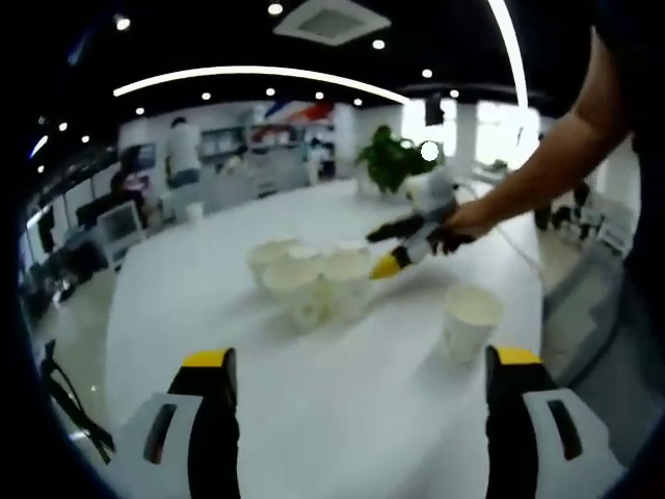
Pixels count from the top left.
I need to know: is the white tabletop @ [312, 416] nearer the camera than the green plant @ [390, 158] is? Answer: yep
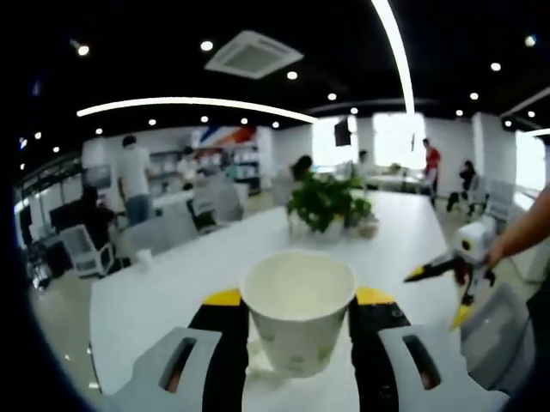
I need to know: is the potted plant @ [326, 201] nearer the camera than point [196, 207] is? Answer: yep
